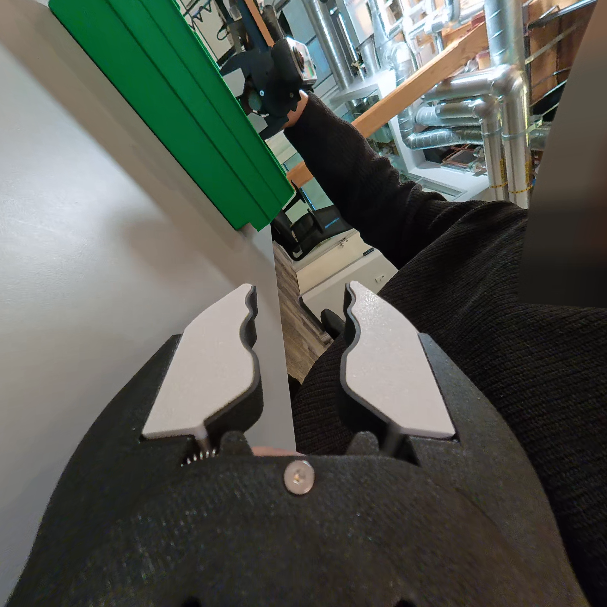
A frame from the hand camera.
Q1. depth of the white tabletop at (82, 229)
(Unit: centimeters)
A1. 13.9 cm

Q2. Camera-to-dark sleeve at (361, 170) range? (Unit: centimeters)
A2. 44.6 cm

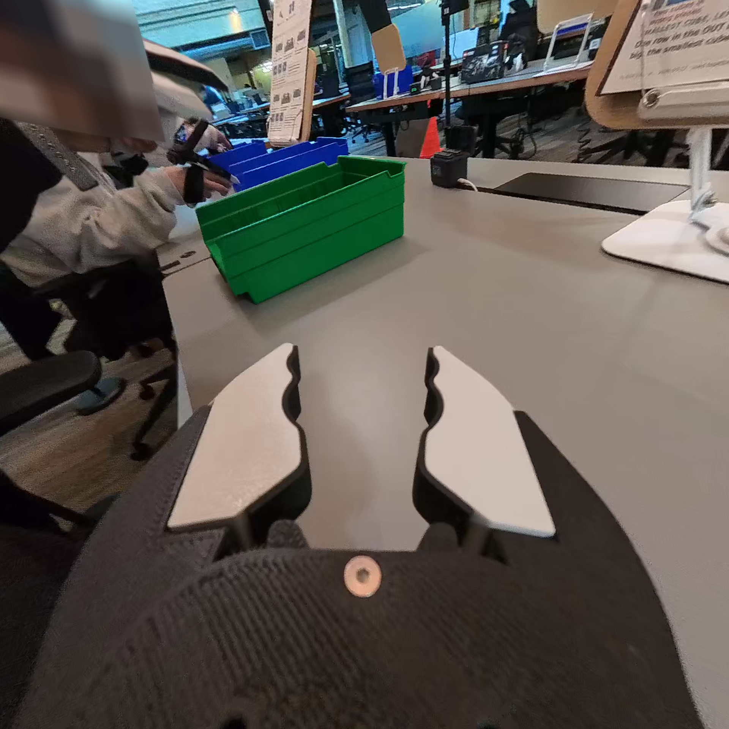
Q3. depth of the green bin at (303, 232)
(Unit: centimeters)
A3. 40.8 cm

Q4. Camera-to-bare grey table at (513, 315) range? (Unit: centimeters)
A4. 31.0 cm

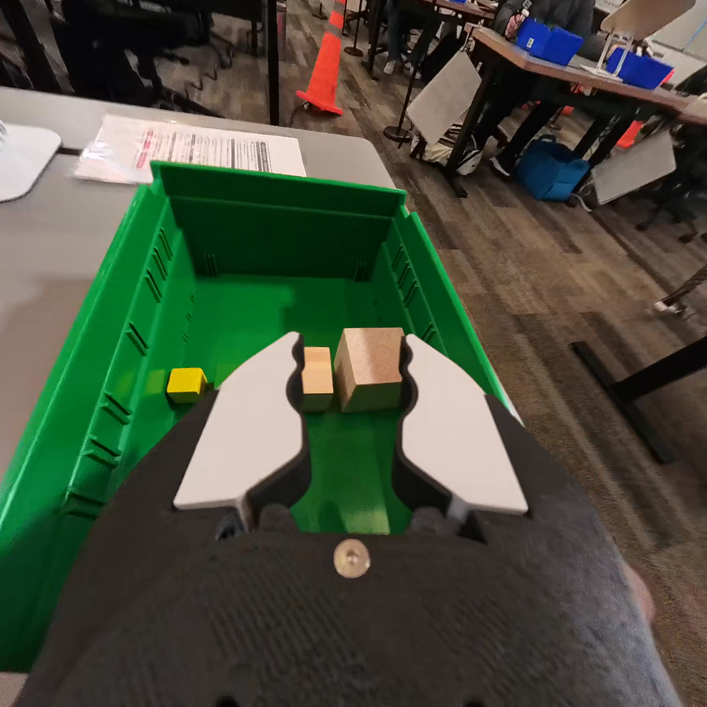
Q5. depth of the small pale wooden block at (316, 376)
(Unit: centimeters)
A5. 21.6 cm

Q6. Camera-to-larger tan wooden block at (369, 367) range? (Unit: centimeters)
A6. 21.8 cm

